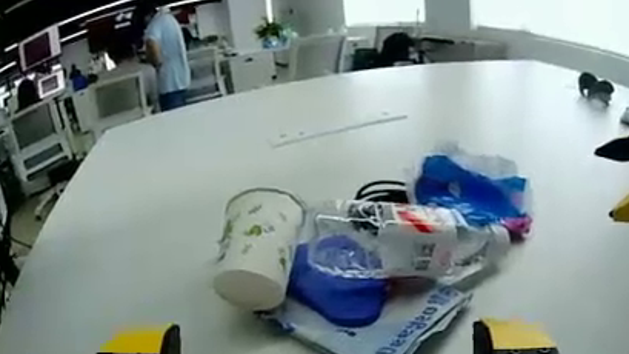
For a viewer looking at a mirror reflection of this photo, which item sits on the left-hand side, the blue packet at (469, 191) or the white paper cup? the blue packet
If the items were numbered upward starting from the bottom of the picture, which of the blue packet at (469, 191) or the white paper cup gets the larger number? the blue packet
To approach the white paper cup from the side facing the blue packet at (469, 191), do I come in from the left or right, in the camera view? right
